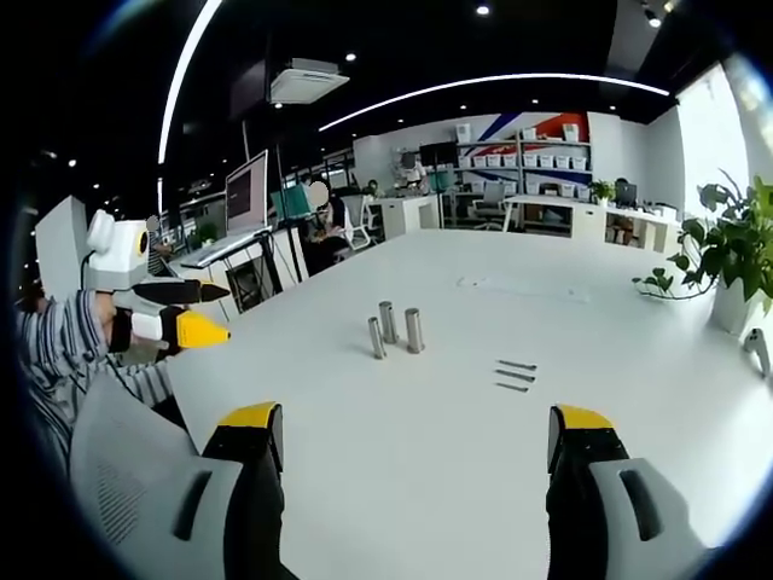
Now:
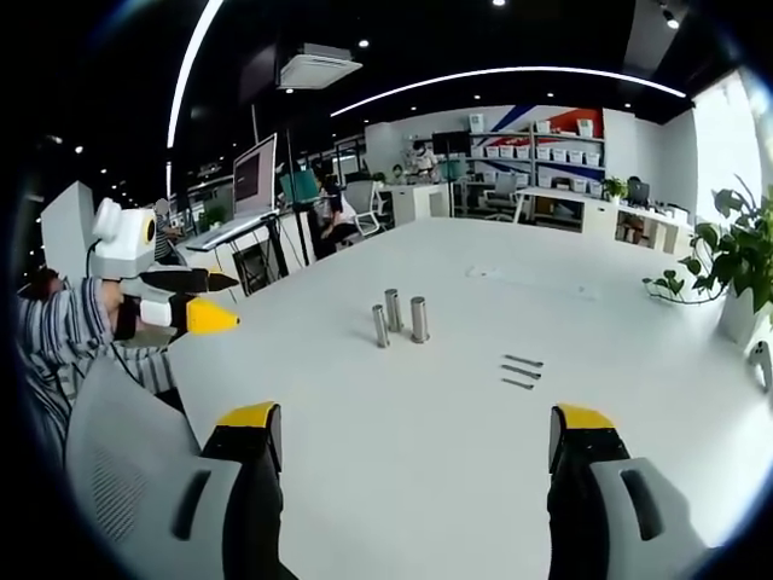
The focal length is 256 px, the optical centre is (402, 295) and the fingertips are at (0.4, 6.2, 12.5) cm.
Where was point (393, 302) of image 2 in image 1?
[387, 314]
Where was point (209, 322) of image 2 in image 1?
[200, 335]
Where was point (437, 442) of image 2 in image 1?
[436, 447]
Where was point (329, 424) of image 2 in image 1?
[328, 434]
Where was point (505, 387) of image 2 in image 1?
[500, 391]
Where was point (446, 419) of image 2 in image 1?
[444, 425]
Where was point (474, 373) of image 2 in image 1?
[468, 382]
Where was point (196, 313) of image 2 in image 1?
[186, 327]
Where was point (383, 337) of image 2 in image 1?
[379, 349]
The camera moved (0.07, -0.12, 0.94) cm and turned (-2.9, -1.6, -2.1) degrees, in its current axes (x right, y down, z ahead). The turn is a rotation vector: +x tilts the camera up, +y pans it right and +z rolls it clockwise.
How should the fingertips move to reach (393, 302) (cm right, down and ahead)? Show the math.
Match in image 1: (387, 314)
Lens distortion: small
Without the rotation = (387, 314) rotated by (2.9, 1.6, 2.1) degrees = (394, 301)
Parallax in x = 394 − 393 = 1 px, too small to triangulate
Depth by eye ≈ 36.9 cm
Right of the camera = (x − centre x) × depth / focal length = (393 − 402) × 36.9 / 256 = -1.3 cm
Down from the camera = (y − centre y) × depth / focal length = (302 − 295) × 36.9 / 256 = 1.0 cm
From the fingertips = (right, down, depth) − fingertips = (-1.3, 1.0, 36.9) − (0.4, 6.2, 12.5) = (-1.7, -5.2, 24.4) cm
Is that point where the fingertips would close? no
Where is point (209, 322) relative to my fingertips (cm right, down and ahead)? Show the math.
Match in image 1: (200, 335)
Lens distortion: too large to triangulate
Depth by eye ≈ 17.6 cm
Right of the camera ≈ -16.8 cm
Down from the camera ≈ 2.3 cm
From the fingertips = (right, down, depth) − fingertips = (-16.8, 2.3, 17.6) − (0.4, 6.2, 12.5) = (-17.2, -3.9, 5.1) cm
Is that point where the fingertips would close? no
